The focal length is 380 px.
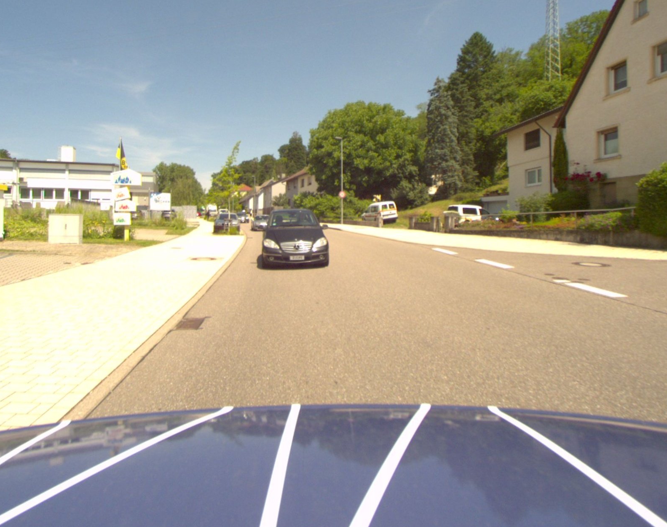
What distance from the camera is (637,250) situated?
13.5m

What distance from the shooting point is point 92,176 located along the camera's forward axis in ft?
137

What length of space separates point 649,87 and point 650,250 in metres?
7.50

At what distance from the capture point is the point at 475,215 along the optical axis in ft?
96.4

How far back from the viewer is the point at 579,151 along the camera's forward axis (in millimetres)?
19602

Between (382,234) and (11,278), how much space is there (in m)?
18.0

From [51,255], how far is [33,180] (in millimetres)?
39300

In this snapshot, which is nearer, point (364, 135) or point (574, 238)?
point (574, 238)

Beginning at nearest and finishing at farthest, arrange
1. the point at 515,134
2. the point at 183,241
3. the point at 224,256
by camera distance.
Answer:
the point at 224,256, the point at 183,241, the point at 515,134

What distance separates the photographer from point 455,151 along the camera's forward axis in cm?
3917

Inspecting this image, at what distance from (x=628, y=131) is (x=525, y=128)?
11821 millimetres

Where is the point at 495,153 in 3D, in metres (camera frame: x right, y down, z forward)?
(17.11, -11.90, 41.87)

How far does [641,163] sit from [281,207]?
162 ft

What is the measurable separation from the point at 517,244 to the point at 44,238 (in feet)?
62.1

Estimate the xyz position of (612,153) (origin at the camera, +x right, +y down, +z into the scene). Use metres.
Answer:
(12.42, -5.07, 18.15)

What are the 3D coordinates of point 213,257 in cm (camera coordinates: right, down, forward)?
(-423, -25, 1307)

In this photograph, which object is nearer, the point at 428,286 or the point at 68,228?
the point at 428,286

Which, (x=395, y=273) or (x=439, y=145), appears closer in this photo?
(x=395, y=273)

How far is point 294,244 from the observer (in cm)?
1032

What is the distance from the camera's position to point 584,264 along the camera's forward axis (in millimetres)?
11001

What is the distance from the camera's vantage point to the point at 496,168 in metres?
42.4

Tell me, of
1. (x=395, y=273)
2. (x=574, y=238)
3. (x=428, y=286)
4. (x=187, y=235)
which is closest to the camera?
(x=428, y=286)

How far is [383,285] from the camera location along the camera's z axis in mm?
8354
